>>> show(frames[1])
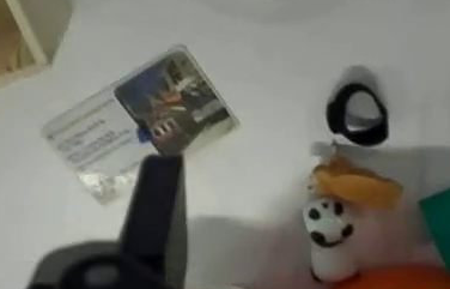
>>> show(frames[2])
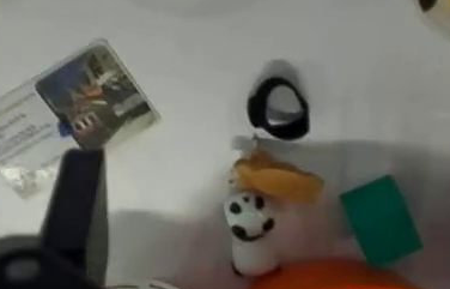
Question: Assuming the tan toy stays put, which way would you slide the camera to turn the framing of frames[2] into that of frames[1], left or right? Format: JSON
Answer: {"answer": "left"}

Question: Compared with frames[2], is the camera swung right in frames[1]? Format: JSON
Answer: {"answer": "no"}

